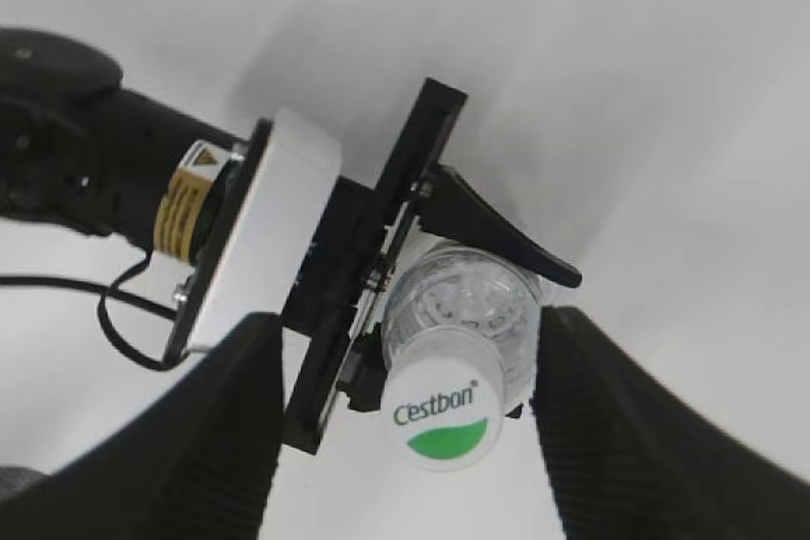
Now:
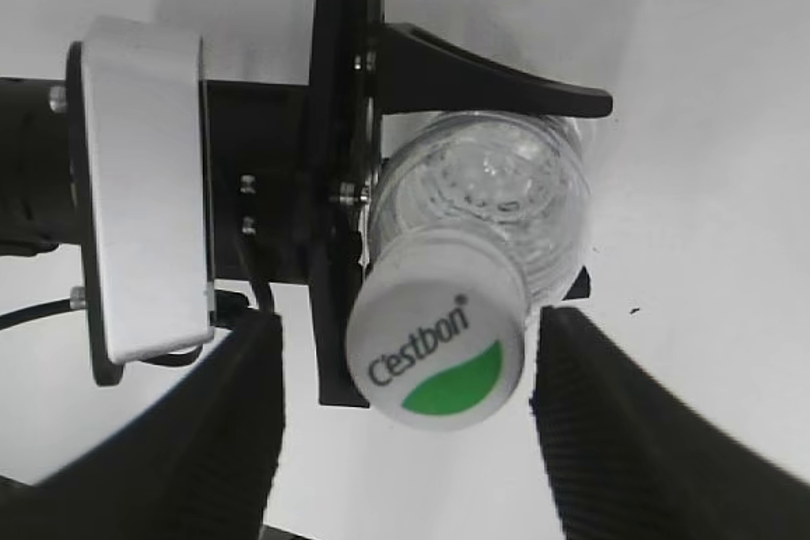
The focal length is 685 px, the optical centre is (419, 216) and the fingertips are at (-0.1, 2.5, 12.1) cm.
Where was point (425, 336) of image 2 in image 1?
[441, 400]
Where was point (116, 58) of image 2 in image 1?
[293, 143]
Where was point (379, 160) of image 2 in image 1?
[398, 262]
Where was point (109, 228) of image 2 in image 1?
[235, 252]
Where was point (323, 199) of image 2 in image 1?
[356, 277]
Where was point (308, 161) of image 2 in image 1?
[355, 246]
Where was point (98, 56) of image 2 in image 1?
[282, 138]
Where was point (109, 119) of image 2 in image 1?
[271, 180]
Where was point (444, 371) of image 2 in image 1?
[444, 428]
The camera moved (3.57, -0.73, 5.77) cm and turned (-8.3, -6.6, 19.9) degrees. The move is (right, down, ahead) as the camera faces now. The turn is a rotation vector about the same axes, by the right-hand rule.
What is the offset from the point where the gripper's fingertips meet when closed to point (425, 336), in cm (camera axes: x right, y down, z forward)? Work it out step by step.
Same point in image 1: (441, 400)
Lens distortion: small
With the camera's turn undone = (441, 400) rotated by (8.3, 6.6, -19.9) degrees = (562, 269)
Parallax in x = 562 - 425 = 137 px
Pixels from centre = 562 - 419 = 143 px
Depth = (focal length * move right - pixels from centre * move ahead) / parallax = (685 * 3.57 - 143 * 5.77) / 137 = (2445.45 - 825.11) / 137 = 1620.34 / 137 = 11.8 cm
Right of the camera = (x - centre x) * depth / focal length = (425 - 419) * 11.8 / 685 = 0.1 cm
Down from the camera = (y - centre y) * depth / focal length = (336 - 216) * 11.8 / 685 = 2.1 cm
From the fingertips = (right, down, depth) - fingertips = (0.1, 2.1, 11.8) - (-0.1, 2.5, 12.1) = (0.2, -0.4, -0.3) cm
Between the fingers? yes
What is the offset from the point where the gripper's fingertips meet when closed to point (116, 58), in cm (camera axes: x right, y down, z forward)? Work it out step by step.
Same point in image 1: (293, 143)
Lens distortion: small
With the camera's turn undone = (293, 143) rotated by (8.3, 6.6, -19.9) degrees = (336, 79)
Parallax in x = 336 - 116 = 220 px
Pixels from centre = 336 - 419 = -83 px
Depth = (focal length * move right - pixels from centre * move ahead) / parallax = (685 * 3.57 - (-83) * 5.77) / 220 = (2445.45 - (-478.91)) / 220 = 2924.36 / 220 = 13.3 cm
Right of the camera = (x - centre x) * depth / focal length = (116 - 419) * 13.3 / 685 = -5.9 cm
Down from the camera = (y - centre y) * depth / focal length = (58 - 216) * 13.3 / 685 = -3.1 cm
From the fingertips = (right, down, depth) - fingertips = (-5.9, -3.1, 13.3) - (-0.1, 2.5, 12.1) = (-5.8, -5.6, 1.2) cm
Between the fingers? no
